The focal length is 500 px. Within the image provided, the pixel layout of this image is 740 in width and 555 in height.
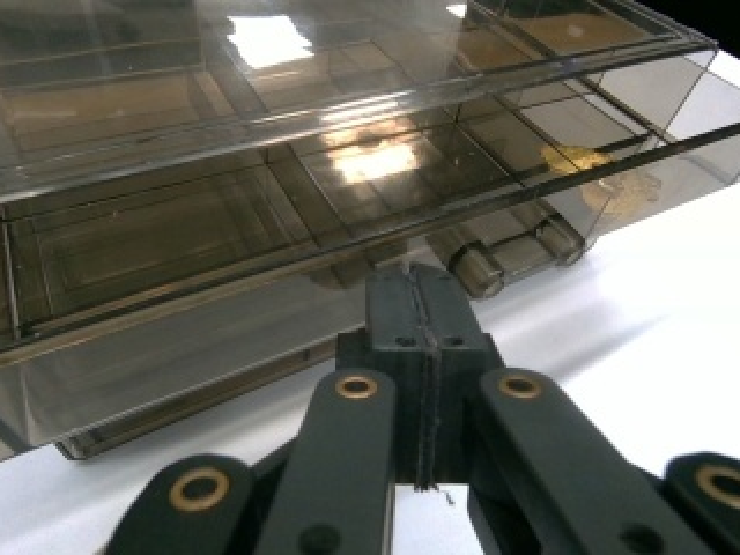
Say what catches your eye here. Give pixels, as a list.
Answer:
- drawer [248, 308]

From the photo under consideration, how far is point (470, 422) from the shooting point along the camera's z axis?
0.078 meters

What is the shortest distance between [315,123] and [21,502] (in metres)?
0.147

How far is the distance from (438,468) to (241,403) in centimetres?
11.2

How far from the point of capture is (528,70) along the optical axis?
140 millimetres

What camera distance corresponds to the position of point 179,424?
170mm

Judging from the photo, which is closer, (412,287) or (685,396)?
(412,287)

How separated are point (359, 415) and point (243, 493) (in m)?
0.018

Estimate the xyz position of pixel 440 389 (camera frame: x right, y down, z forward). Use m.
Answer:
(0.011, 0.018, 0.081)

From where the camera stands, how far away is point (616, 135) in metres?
0.205

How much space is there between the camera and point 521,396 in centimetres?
7.0

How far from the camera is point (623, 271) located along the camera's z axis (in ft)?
0.810

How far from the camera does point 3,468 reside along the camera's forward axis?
15.4 cm

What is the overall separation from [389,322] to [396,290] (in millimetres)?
13

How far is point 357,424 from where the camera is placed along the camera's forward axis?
0.064 metres

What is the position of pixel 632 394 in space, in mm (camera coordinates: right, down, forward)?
(105, 47, 202)

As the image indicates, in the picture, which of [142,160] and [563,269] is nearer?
[142,160]

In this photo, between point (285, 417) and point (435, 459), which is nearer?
point (435, 459)
